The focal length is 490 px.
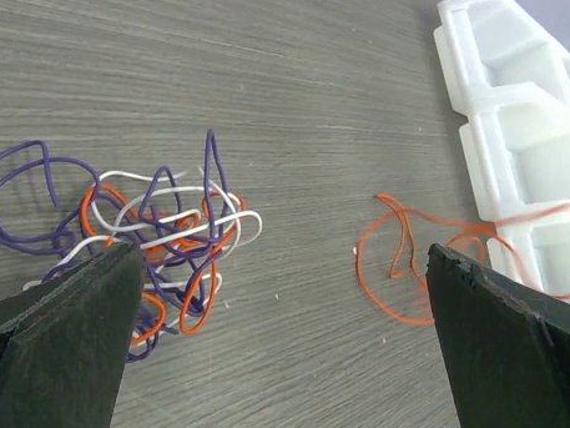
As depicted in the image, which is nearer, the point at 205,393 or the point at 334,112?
the point at 205,393

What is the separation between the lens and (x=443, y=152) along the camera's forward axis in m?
0.462

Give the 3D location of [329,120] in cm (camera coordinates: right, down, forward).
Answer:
(3.3, -6.8, 35.3)

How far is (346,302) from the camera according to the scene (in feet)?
1.010

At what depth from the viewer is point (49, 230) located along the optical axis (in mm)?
200

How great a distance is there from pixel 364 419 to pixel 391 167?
0.191 meters

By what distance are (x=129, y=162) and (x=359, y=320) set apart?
0.562 ft

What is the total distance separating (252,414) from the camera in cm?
24.0

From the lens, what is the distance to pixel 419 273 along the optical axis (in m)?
0.373

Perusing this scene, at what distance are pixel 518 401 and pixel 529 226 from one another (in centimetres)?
37.5

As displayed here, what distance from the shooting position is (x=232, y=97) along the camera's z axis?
0.293 metres

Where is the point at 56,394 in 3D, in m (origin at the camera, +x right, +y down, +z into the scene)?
(-0.044, 0.035, 0.097)

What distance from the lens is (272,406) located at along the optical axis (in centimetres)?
24.9

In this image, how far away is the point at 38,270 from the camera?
0.193 meters

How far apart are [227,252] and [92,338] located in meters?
0.131

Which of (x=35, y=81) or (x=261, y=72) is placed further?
(x=261, y=72)

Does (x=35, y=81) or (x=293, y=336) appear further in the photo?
(x=293, y=336)
